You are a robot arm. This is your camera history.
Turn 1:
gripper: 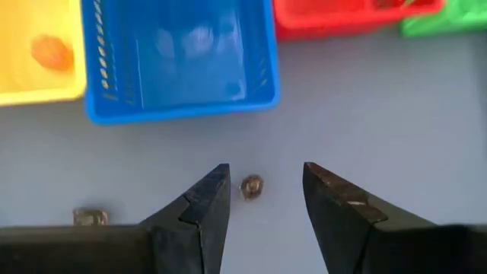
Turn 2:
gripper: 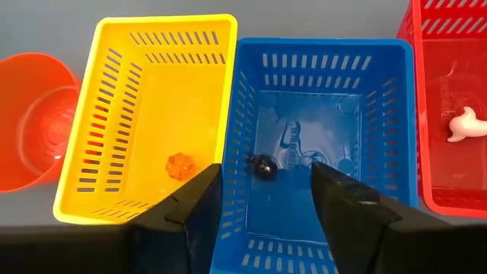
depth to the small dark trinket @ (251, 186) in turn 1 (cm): 19.3
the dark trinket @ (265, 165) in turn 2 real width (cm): 1.9
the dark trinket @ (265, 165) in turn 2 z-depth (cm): 19.1
